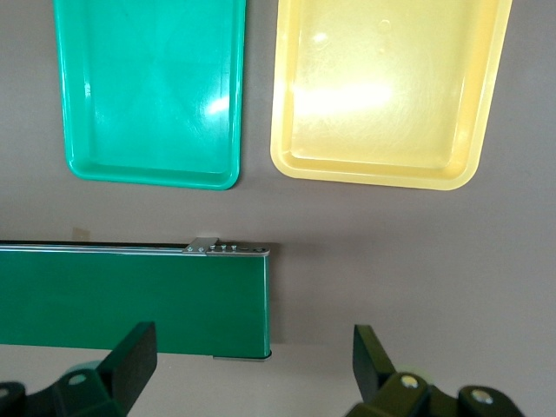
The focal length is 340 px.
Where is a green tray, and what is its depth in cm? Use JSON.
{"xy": [151, 69], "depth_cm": 46.1}
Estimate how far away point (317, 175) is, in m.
0.450
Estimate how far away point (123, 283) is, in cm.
45.9
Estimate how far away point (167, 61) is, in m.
0.456
